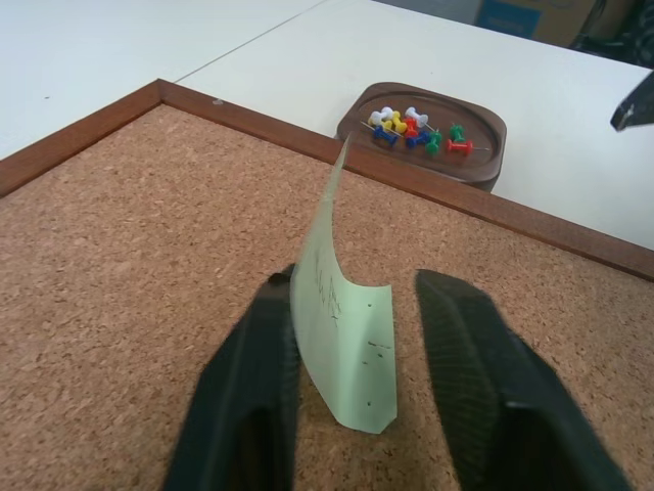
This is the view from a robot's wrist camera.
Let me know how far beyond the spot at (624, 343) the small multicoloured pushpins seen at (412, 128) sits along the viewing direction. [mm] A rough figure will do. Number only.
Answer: 82
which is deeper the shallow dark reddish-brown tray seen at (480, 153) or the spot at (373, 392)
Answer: shallow dark reddish-brown tray seen at (480, 153)
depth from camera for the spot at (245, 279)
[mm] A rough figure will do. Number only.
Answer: 139
